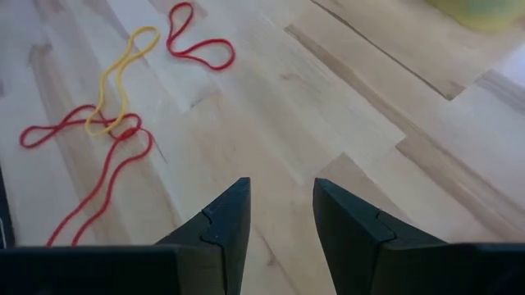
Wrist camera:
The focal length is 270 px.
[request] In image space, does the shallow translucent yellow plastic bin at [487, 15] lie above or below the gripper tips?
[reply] above
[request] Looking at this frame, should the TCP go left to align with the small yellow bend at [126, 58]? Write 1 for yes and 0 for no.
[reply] 1
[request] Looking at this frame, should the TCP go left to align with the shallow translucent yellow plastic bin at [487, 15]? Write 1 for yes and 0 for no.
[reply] 0
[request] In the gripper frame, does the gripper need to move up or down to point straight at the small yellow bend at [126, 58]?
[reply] up
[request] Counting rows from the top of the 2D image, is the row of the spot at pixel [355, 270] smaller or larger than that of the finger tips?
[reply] larger
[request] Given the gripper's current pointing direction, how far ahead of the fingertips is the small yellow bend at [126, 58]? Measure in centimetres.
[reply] 21.9 cm
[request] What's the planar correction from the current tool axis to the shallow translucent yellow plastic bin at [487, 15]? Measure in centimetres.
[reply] right by 18.1 cm; up by 8.0 cm
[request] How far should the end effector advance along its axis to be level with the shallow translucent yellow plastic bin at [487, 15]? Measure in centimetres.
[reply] 15.4 cm
